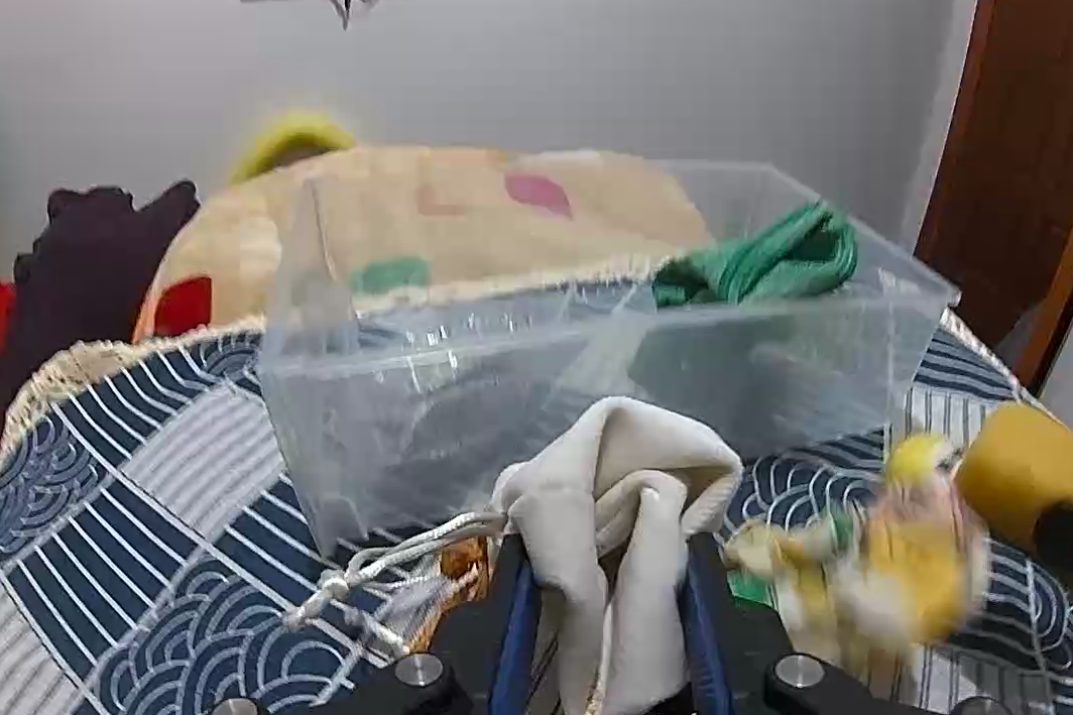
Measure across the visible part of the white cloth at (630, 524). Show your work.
True size: about 5.7 cm
Edge pixels: (591, 407), (684, 681)
Apparent size = sqrt((684 - 591)^2 + (681 - 407)^2) = 289 px
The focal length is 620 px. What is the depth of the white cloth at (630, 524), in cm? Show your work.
Depth = focal length * true size / apparent size = 620 * 5.7 / 289 = 12.2 cm
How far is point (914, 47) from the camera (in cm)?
174.3
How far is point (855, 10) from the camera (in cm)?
159.0
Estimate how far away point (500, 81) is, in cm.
137.4
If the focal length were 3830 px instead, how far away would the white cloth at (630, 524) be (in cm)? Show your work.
Depth = focal length * true size / apparent size = 3830 * 5.7 / 289 = 75.5 cm
